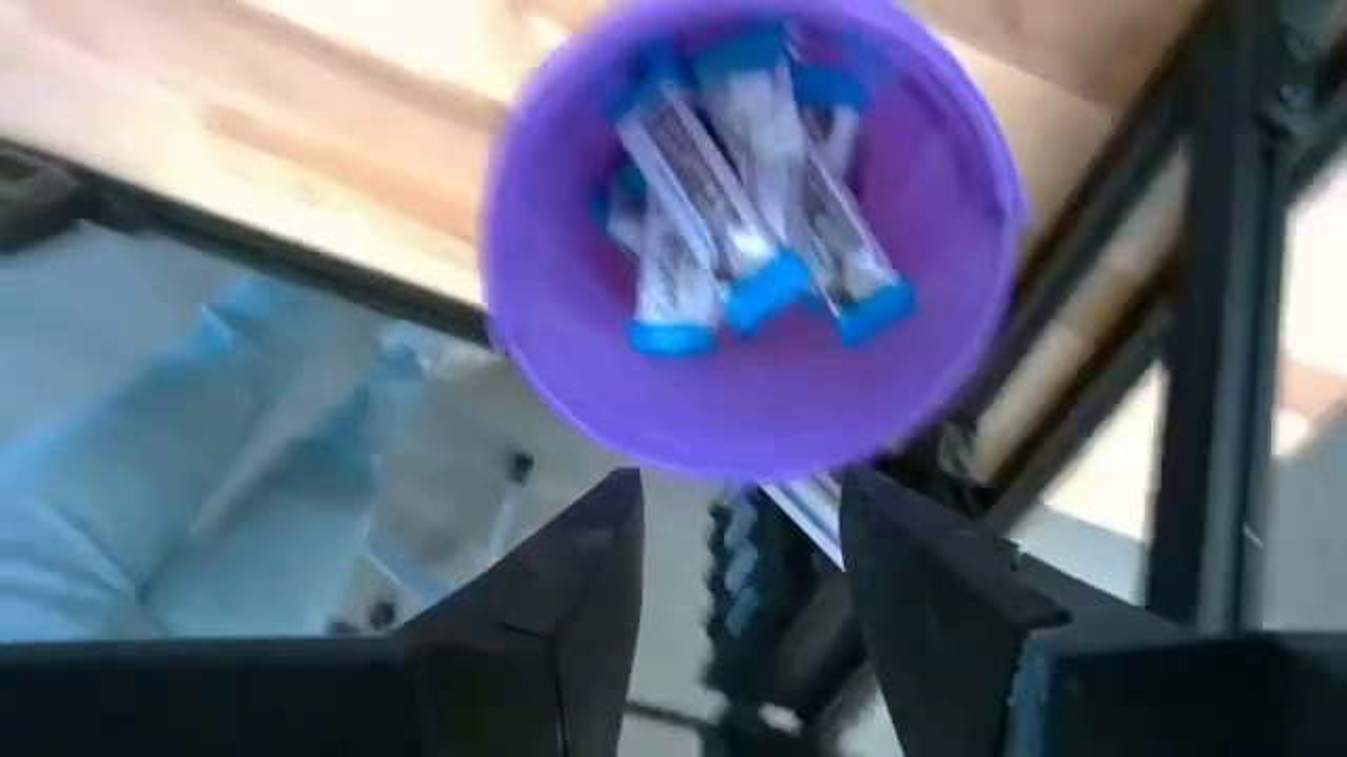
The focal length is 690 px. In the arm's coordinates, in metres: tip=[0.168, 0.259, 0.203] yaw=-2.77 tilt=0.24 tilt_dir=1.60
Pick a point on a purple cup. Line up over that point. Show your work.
Purple cup: at (779, 408)
Spot straight below the gripper: (756, 183)
Offset right in the picture ≈ 0.012 m
Offset up in the picture ≈ -0.070 m
Picture right, in the arm's axes = (cos(yaw), sin(yaw)) = (cos(-2.77), sin(-2.77)) = (-0.932, -0.363)
Picture up, in the arm's axes = (-sin(yaw), cos(yaw)) = (0.363, -0.932)
Move = offset right · picture right + offset up · picture up = 0.012 · (-0.932, -0.363) + (-0.070) · (0.363, -0.932) = (-0.037, 0.061) m
Goal = tip + move = (0.168, 0.259) + (-0.037, 0.061) = (0.131, 0.320) m
Distance to move = √((-0.037)² + 0.061²) = 0.071 m
Lined up already (within 0.02 m)? 0.071 ≥ 0.02, so no
